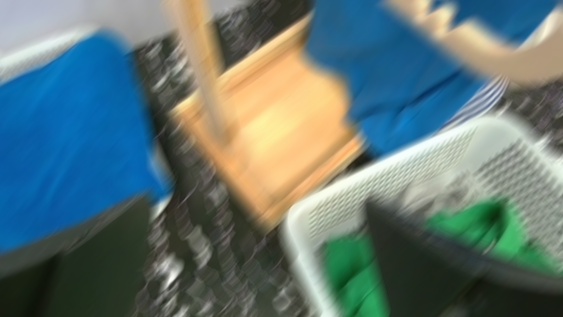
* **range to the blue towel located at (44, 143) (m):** 0.477
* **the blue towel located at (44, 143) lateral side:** left
